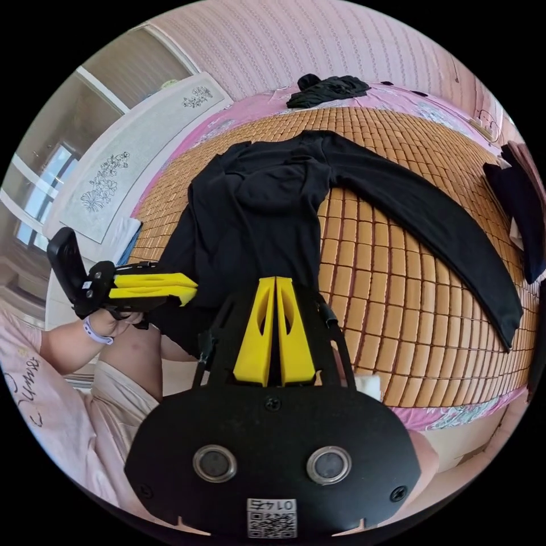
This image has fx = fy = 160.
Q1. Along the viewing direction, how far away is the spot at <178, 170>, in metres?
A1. Approx. 0.555 m.

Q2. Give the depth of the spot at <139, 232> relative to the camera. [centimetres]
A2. Approx. 48.6 cm.

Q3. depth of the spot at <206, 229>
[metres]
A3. Approx. 0.267 m.

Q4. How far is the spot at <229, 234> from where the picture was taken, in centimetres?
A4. Approx. 24.7 cm.

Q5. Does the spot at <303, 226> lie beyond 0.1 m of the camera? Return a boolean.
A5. True

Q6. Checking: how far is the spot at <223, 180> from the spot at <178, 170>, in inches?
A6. Approx. 20.1 in.

